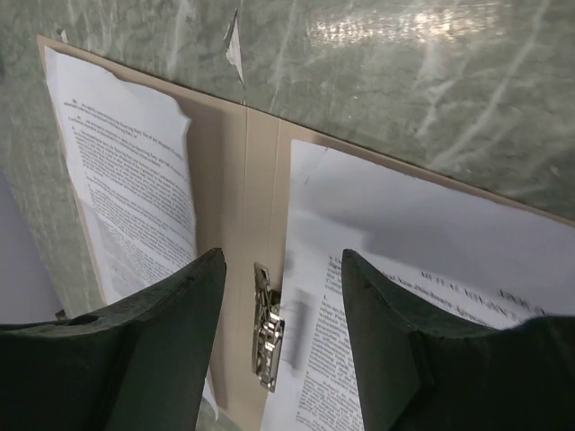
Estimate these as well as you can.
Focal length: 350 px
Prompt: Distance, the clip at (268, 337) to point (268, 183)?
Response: Approximately 111 millimeters.

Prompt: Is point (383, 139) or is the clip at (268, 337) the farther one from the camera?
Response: The clip at (268, 337).

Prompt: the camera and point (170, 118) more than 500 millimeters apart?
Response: No.

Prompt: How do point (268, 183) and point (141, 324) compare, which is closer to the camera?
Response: Point (141, 324).

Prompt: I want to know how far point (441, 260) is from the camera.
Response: Approximately 142 millimeters.

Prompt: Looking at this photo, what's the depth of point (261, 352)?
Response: Approximately 249 millimeters.

